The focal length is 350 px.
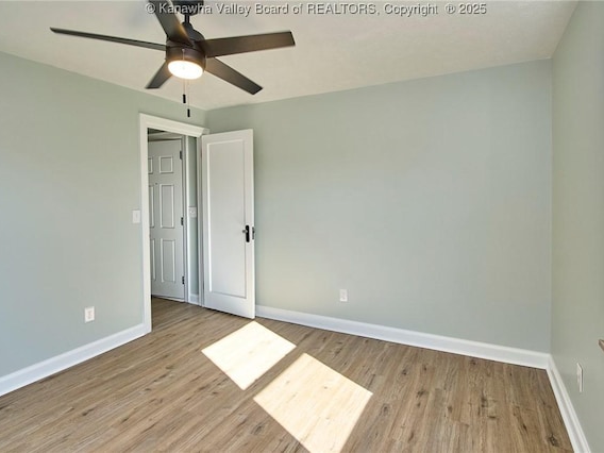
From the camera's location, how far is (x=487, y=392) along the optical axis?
235 centimetres

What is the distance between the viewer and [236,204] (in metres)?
4.00

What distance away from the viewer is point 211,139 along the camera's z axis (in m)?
4.10

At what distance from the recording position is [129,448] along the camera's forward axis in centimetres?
194

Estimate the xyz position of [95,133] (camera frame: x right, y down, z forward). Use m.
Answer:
(-1.79, -0.81, 3.10)

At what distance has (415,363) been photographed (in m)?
2.83

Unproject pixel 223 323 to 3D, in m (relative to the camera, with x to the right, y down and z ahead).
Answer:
(-0.85, 1.06, 3.83)

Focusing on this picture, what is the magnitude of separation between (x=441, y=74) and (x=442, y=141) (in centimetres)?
56

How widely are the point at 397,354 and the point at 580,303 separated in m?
1.53

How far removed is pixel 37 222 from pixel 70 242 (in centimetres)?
29

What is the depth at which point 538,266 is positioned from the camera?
104 inches

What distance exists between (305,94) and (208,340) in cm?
263

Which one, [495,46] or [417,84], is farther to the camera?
[417,84]

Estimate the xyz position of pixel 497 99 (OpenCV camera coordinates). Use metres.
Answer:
(1.56, -1.02, 2.72)

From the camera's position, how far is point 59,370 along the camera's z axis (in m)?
2.86

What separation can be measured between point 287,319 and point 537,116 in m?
3.00

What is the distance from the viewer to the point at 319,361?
2.92 meters

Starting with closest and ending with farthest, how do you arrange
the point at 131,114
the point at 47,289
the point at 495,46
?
the point at 495,46, the point at 47,289, the point at 131,114

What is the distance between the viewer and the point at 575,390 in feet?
6.14

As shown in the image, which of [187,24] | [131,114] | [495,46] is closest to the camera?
[187,24]

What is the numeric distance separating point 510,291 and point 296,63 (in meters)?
2.51

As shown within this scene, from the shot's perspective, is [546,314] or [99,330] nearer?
[546,314]

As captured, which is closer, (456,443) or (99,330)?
(456,443)
